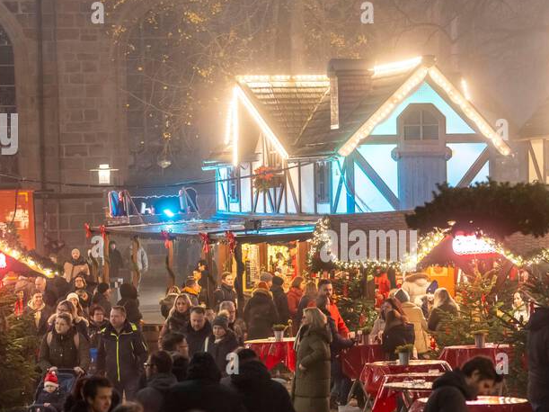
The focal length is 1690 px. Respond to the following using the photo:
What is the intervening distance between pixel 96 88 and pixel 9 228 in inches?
897

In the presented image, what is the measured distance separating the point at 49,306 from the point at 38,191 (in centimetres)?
2351

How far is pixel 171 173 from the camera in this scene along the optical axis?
154ft

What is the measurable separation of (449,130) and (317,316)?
1666cm

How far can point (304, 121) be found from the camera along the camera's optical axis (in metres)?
34.6

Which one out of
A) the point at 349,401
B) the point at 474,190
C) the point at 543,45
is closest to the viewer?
the point at 474,190

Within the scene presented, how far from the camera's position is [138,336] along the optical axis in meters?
17.0

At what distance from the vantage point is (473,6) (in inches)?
2030

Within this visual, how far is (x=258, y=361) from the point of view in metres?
10.4

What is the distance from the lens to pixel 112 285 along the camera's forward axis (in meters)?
34.2

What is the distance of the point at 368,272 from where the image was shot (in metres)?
22.5

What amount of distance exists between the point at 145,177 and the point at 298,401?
31.0 meters

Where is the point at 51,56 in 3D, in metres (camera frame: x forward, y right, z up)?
(46.22, -5.99, 4.02)

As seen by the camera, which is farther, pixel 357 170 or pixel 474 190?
pixel 357 170

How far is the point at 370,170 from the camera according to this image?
3165 cm

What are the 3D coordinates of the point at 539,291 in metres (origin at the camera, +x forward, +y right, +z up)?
(16.59, 2.62, -0.84)

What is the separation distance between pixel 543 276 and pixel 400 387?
4640 mm

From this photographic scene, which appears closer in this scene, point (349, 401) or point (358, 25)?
point (349, 401)

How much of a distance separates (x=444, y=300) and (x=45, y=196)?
87.2ft

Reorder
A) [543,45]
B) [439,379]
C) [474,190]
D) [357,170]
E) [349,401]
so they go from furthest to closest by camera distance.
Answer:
[543,45] → [357,170] → [349,401] → [474,190] → [439,379]

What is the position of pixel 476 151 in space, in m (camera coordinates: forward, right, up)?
(32.83, 3.93, 1.06)

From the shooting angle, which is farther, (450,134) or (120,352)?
(450,134)

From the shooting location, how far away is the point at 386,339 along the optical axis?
17773mm
